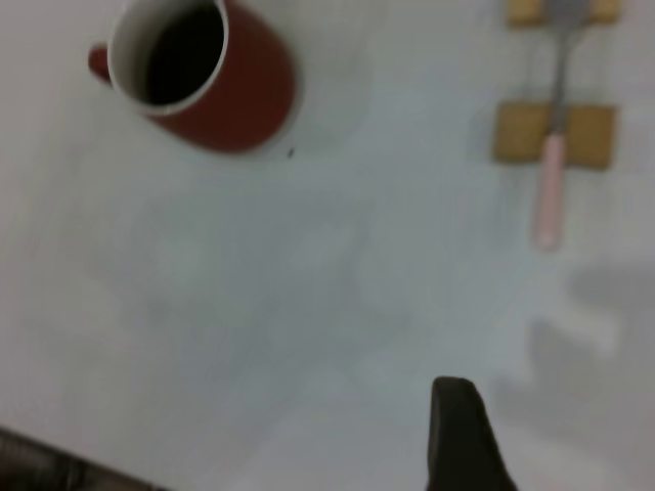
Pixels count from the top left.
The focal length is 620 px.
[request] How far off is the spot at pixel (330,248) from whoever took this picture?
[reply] 41.3cm
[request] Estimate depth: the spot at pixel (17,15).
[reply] 52.3cm
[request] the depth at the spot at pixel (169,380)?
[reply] 43.9cm
